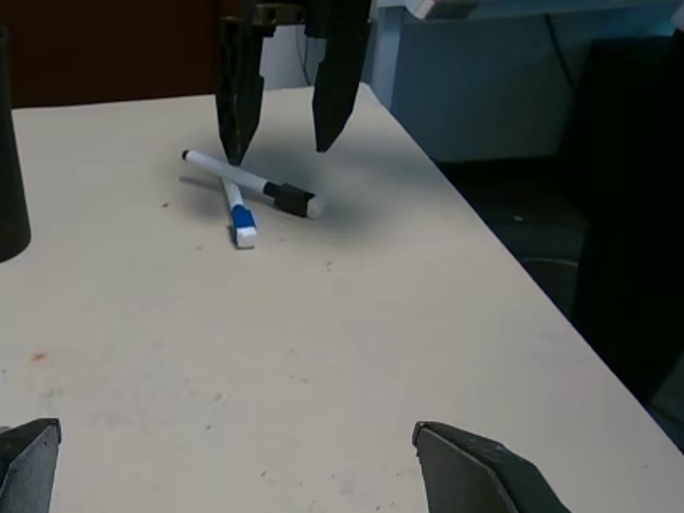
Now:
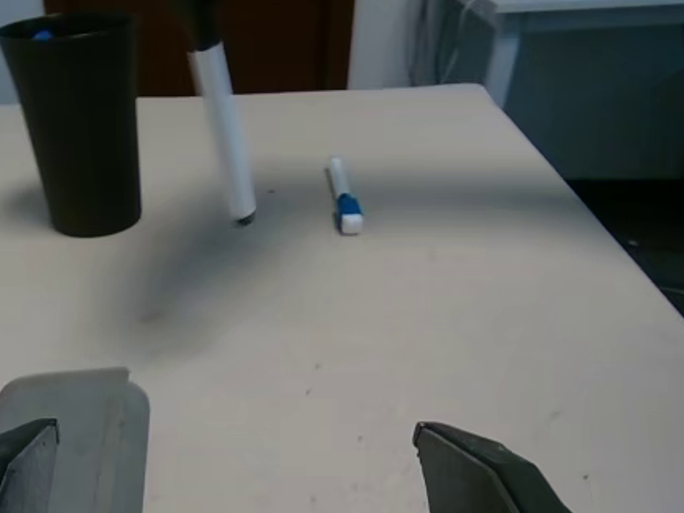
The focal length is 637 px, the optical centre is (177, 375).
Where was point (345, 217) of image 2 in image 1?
[239, 231]
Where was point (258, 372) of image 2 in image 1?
[158, 407]
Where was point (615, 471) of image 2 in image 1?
hidden
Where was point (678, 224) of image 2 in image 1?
[557, 199]
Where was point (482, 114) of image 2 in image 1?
[368, 114]
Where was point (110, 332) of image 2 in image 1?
[0, 374]
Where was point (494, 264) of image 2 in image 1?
[389, 271]
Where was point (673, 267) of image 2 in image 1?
[556, 241]
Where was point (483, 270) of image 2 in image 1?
[378, 278]
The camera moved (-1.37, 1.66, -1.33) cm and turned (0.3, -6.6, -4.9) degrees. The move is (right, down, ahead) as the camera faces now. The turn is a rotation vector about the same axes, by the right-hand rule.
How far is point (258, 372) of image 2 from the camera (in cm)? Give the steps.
Same point in image 1: (158, 407)
Lens distortion: small
With the camera's turn undone = (158, 407) rotated by (-0.3, 6.6, 4.9) degrees = (229, 412)
Shift in y = 412 − 372 = 40 px
Pixels from centre = 412 − 375 = 37 px
Depth = (focal length × move down − pixels from centre × move ahead) / shift = (637 × 1.66 − 37 × (-1.33)) / 40 = (1057.42 − (-49.21)) / 40 = 1106.63 / 40 = 27.7 cm
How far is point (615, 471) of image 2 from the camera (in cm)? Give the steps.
Same point in image 1: hidden, so can't triangulate
Estimated depth ≈ 21.1 cm
